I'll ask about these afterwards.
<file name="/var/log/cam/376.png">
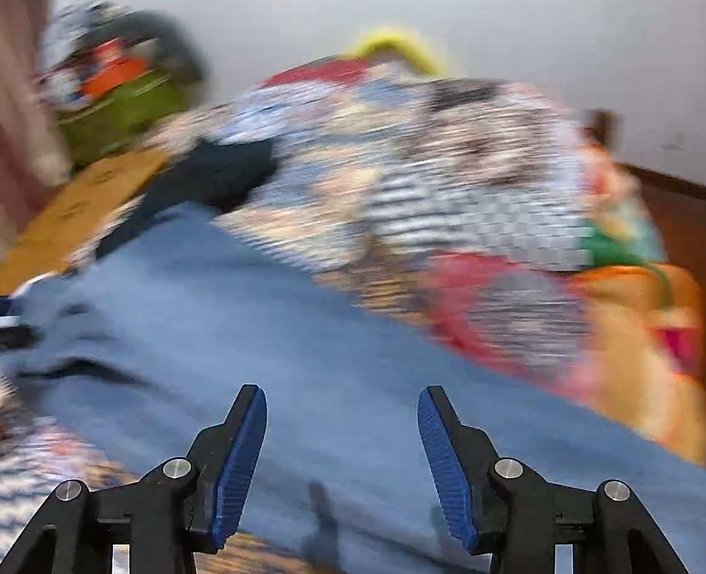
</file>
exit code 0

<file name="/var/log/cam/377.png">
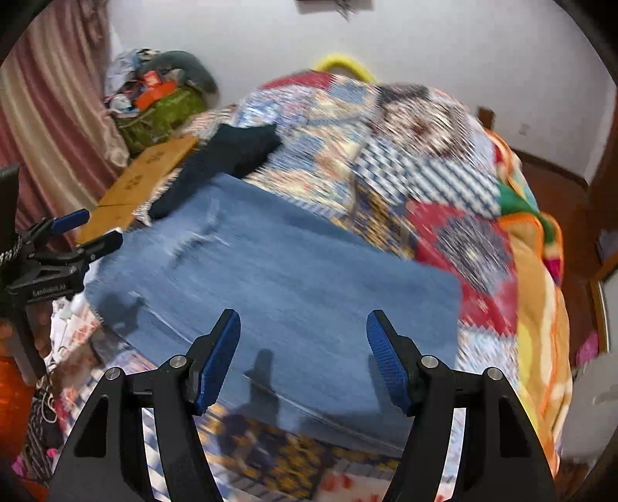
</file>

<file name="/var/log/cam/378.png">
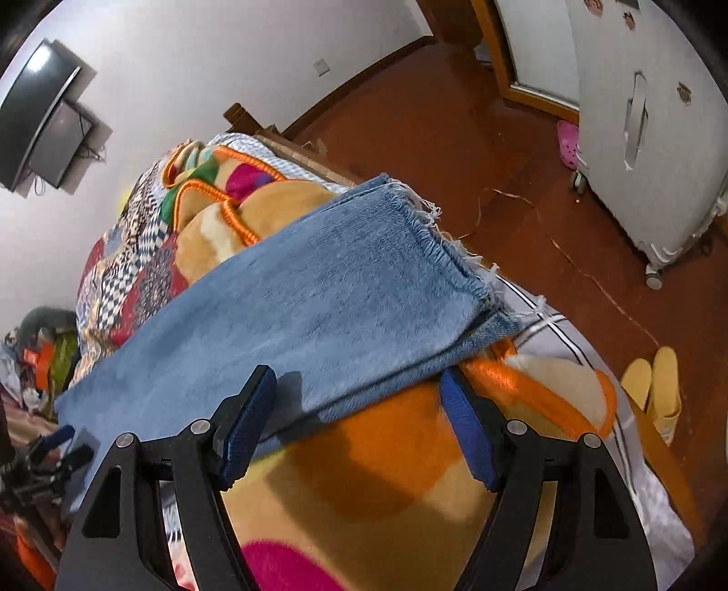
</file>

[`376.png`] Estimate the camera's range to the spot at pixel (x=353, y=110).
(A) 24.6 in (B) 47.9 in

A

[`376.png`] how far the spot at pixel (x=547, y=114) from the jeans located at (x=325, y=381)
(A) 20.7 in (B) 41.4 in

A

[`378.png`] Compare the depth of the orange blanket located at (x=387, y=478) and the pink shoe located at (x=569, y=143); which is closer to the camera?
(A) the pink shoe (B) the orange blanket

B

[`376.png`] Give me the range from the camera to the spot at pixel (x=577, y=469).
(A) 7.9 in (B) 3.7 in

A

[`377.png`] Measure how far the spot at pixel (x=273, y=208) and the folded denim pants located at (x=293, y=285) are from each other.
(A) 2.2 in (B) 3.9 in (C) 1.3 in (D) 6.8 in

B

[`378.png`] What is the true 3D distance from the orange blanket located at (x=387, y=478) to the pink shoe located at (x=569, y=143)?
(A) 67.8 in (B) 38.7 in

B

